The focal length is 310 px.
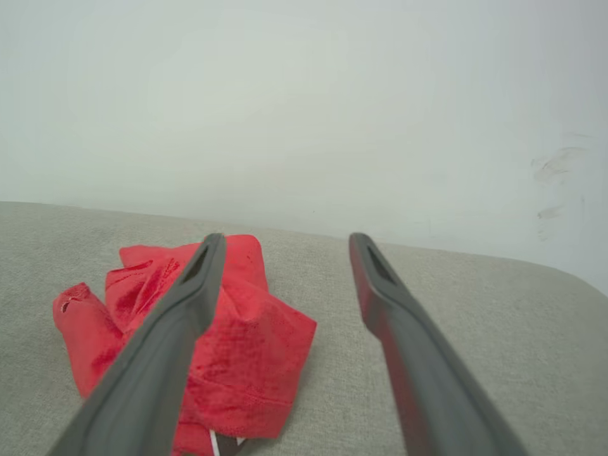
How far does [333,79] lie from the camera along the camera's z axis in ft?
1.779

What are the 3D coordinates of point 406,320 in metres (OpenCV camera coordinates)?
(0.024, 0.021, 0.073)

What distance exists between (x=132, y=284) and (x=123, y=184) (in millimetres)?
576

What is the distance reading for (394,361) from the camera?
7.2cm

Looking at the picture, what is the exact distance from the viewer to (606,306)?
38.1 centimetres

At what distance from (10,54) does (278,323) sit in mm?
845

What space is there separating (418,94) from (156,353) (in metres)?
0.585

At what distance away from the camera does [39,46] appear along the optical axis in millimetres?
576

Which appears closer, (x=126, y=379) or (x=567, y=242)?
(x=126, y=379)

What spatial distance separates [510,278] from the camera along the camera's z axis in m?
0.404

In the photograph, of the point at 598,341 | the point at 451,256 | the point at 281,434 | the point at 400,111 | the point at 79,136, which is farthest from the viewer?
the point at 79,136

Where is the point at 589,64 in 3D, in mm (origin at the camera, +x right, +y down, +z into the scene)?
(452, -259, 488)

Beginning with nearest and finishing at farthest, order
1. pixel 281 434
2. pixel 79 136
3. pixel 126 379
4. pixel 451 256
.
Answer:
1. pixel 126 379
2. pixel 281 434
3. pixel 451 256
4. pixel 79 136

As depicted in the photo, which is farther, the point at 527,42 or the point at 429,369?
the point at 527,42

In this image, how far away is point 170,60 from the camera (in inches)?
22.06

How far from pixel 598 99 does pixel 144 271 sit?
0.708 m

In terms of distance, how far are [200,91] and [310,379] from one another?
548 mm

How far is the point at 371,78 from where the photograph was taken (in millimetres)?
535

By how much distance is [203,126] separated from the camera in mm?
602

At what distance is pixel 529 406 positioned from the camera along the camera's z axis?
236 millimetres

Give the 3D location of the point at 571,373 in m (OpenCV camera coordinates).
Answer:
(0.230, 0.125, 0.268)

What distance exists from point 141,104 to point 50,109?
234 mm

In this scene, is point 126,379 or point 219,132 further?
point 219,132
